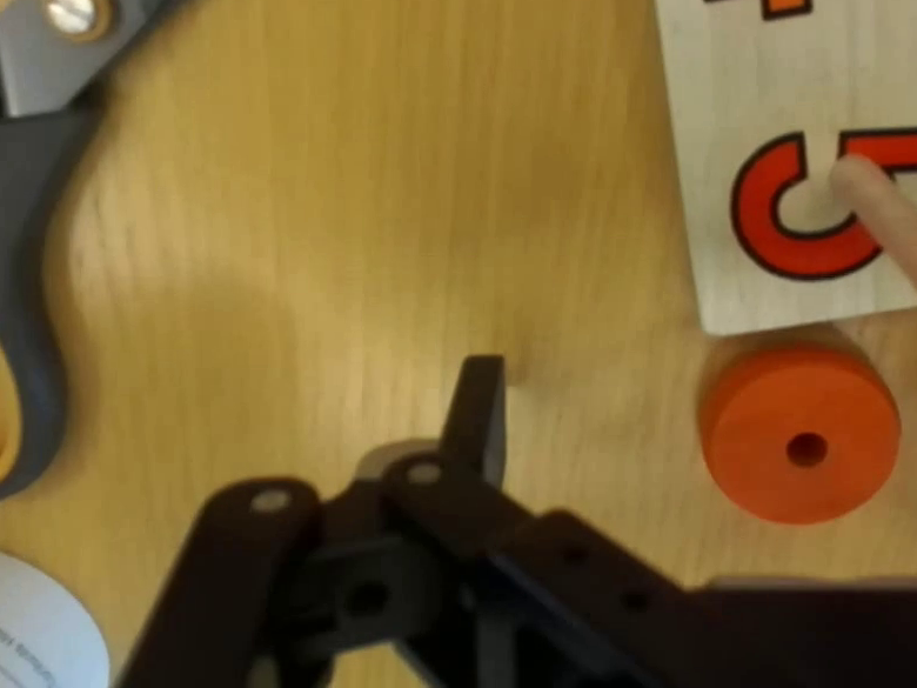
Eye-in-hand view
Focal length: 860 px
From the image, the width of the round orange block at (798, 407) is estimated at 3.6 centimetres.
The numbered wooden peg board at (839, 42) sits 13.1 centimetres from the camera.
The segment joining the round orange block at (798, 407) and the numbered wooden peg board at (839, 42) has a length of 6.4 centimetres.
